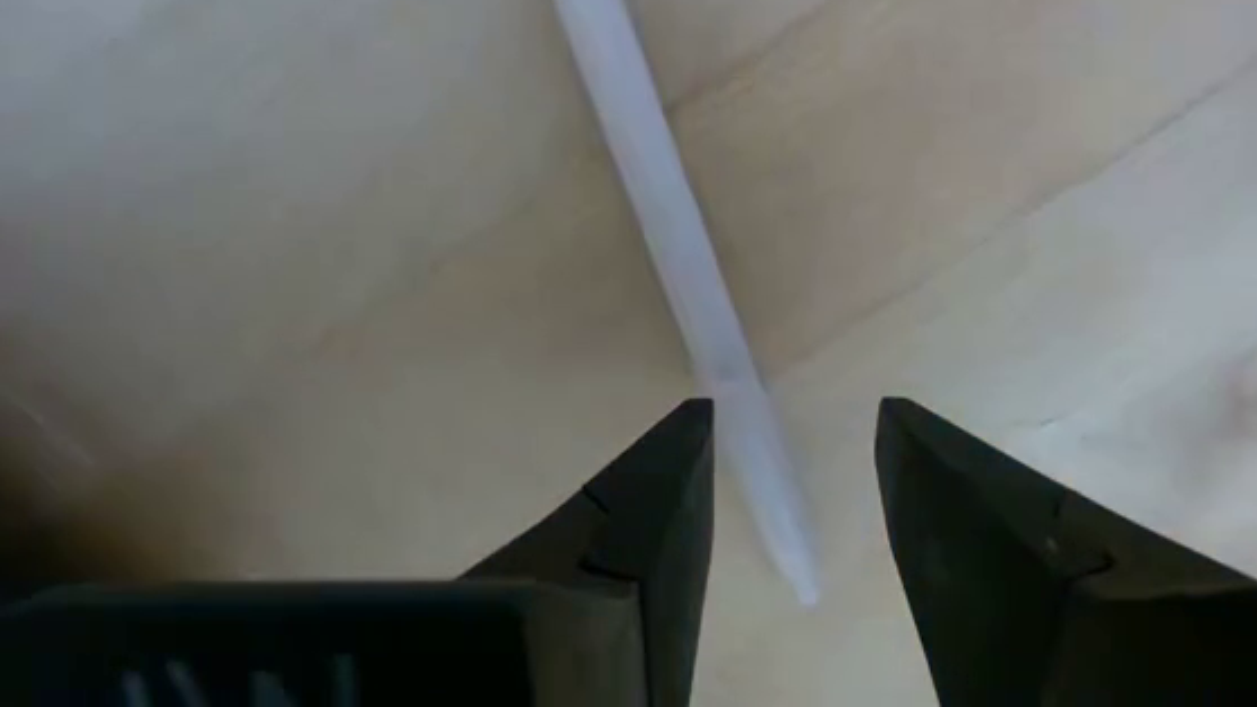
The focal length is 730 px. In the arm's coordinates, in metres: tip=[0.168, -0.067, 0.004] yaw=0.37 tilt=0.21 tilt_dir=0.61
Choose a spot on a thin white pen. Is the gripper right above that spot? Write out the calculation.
Thin white pen: at (649, 190)
Spot straight below the gripper: (758, 385)
Error right in the picture ≈ -0.018 m
Error up in the picture ≈ 0.035 m
Picture right, in the arm's axes = (cos(yaw), sin(yaw)) = (cos(0.37), sin(0.37)) = (0.932, 0.362)
Picture up, in the arm's axes = (-sin(yaw), cos(yaw)) = (-0.362, 0.932)
Move = error right × picture right + error up × picture up = -0.018 × (0.932, 0.362) + 0.035 × (-0.362, 0.932) = (-0.029, 0.026) m
New position = tip + move = (0.168, -0.067) + (-0.029, 0.026) = (0.139, -0.041) m
Length of the move = √((-0.029)² + 0.026²) = 0.039 m
Lined up (within 0.02 m)? 0.039 ≥ 0.02, so no
